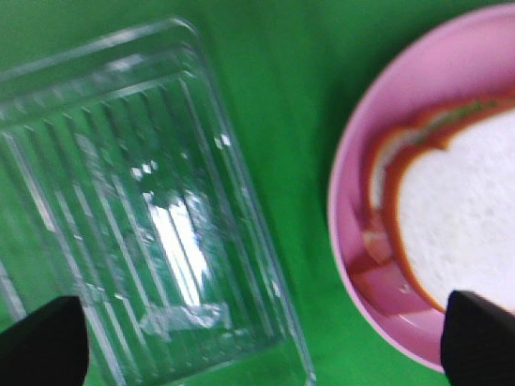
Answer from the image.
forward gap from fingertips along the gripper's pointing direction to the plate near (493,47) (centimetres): 16
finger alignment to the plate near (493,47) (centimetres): right 13 and up 6
